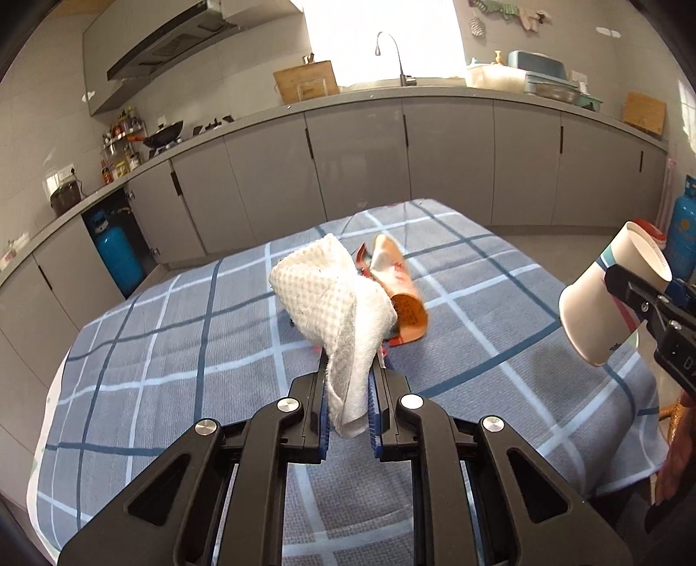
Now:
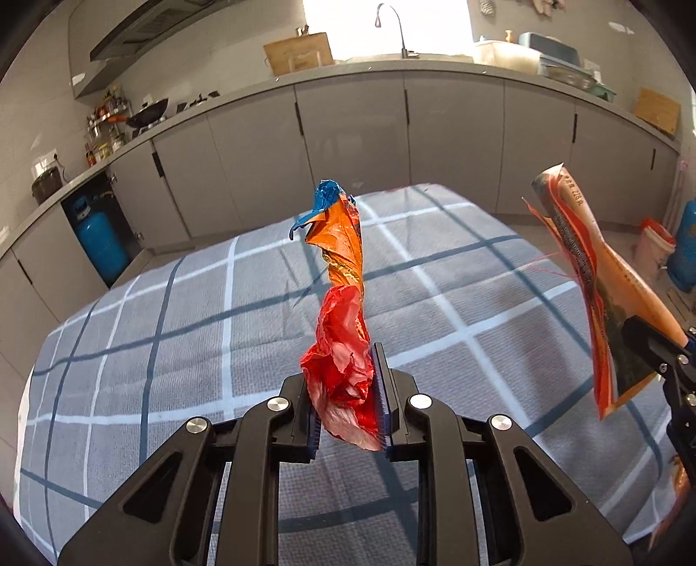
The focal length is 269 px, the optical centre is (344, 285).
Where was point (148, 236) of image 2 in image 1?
[164, 252]
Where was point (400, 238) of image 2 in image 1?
[400, 240]
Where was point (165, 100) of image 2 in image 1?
[181, 122]
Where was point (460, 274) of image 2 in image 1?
[444, 262]
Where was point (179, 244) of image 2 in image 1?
[195, 259]
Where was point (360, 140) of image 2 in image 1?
[364, 162]
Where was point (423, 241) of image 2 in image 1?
[417, 241]
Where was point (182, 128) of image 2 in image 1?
[200, 150]
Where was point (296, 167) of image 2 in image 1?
[307, 188]
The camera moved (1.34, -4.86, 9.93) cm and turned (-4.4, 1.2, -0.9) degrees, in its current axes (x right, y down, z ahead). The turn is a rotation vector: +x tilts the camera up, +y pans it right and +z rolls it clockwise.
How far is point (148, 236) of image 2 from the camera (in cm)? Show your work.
Match in image 1: (164, 252)
Lens distortion: too large to triangulate
Depth by eye ≈ 138.9 cm
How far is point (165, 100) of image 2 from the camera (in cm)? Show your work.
Match in image 1: (181, 122)
Lens distortion: too large to triangulate
Depth by eye ≈ 108.3 cm
